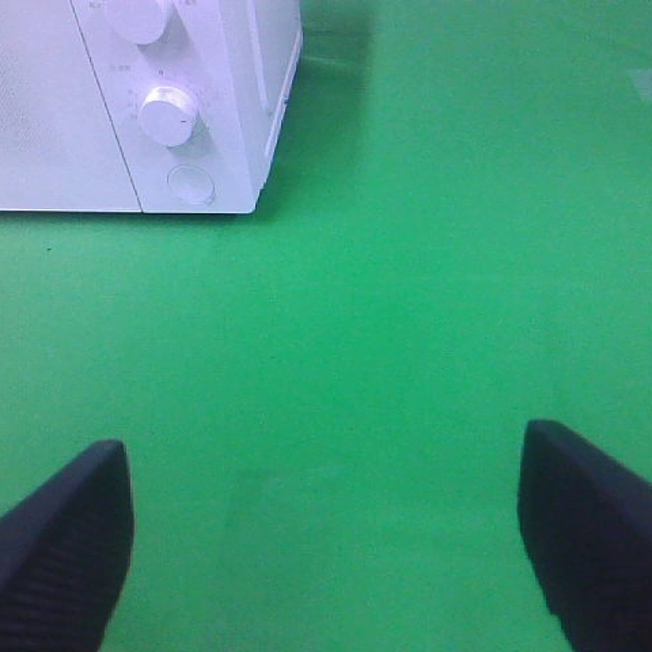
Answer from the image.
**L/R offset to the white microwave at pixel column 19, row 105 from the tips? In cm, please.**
19.5 left

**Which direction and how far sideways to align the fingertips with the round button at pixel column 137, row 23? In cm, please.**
9.6 left

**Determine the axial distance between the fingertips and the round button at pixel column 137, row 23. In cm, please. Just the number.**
33.9

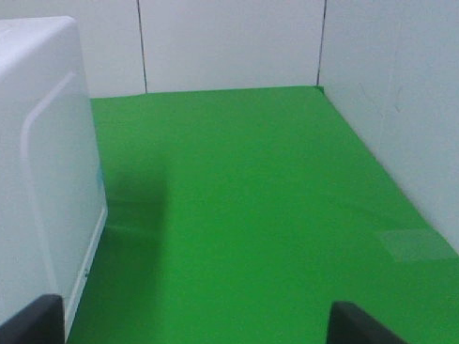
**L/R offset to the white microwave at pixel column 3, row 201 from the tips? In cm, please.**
11.7 left

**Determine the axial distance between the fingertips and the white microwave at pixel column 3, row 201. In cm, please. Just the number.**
17.1

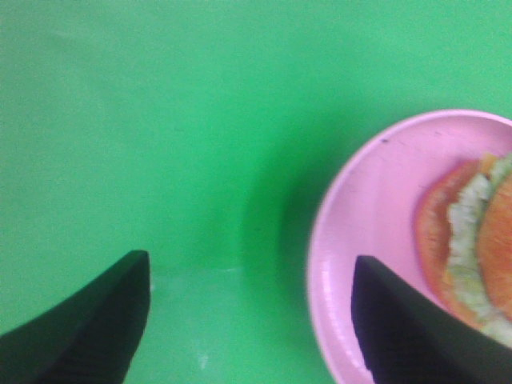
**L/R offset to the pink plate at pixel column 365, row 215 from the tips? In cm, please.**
6.9 right

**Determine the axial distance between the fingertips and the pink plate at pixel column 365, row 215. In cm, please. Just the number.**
11.9

